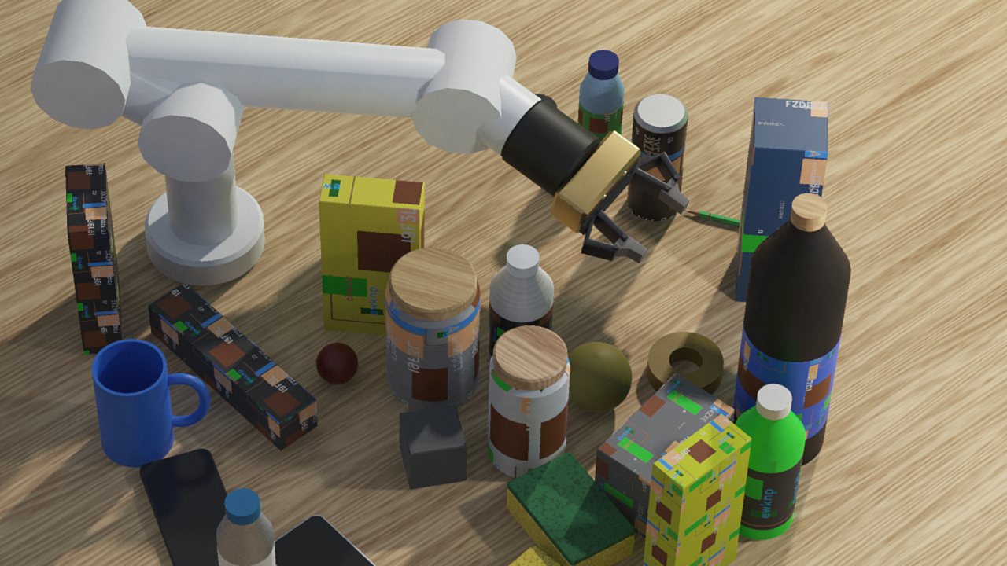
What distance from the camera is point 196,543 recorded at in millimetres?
2600

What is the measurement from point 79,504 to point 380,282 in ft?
1.143

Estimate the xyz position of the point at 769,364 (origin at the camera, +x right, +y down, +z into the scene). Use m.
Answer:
(0.237, 0.072, 2.574)

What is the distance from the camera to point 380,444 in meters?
2.690

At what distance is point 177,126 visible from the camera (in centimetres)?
266.4

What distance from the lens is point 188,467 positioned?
8.720ft

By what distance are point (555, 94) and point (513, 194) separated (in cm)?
15.0

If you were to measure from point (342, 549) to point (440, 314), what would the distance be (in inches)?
9.01

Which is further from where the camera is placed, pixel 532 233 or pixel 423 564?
pixel 532 233

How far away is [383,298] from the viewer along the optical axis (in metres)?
2.738

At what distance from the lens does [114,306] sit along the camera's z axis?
270.9cm

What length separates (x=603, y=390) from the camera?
8.777 ft

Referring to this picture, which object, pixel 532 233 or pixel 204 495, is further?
pixel 532 233

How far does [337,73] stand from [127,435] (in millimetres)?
394

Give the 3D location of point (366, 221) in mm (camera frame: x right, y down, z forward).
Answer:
(-126, -57, 2660)

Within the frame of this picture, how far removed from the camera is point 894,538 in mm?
2630

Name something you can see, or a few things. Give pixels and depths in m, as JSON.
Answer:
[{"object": "sponge", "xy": [569, 515], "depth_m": 2.594}]
